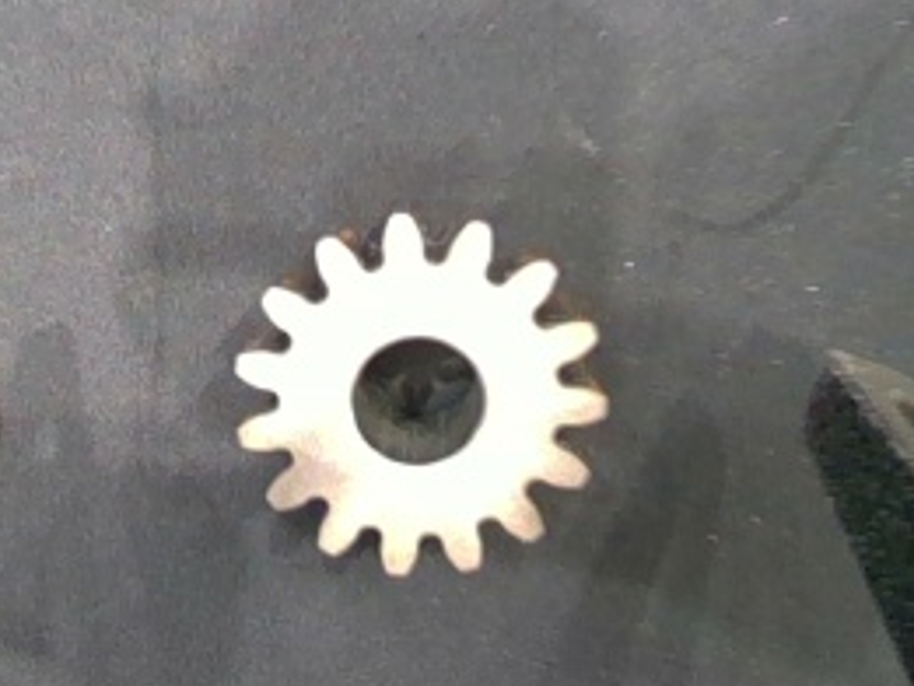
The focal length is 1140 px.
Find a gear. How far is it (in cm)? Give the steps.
Pixel: (418, 299)
Edge pixels: (403, 214), (434, 534)
Span in the image = sqrt((434 - 403)^2 + (534 - 214)^2) = 321 px
True span ≈ 3.7 cm
Depth = focal length * true span / span in the image = 1140 * 3.7 / 321 = 13.1 cm
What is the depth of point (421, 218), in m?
0.147
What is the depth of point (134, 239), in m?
0.152
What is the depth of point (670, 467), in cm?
15.2
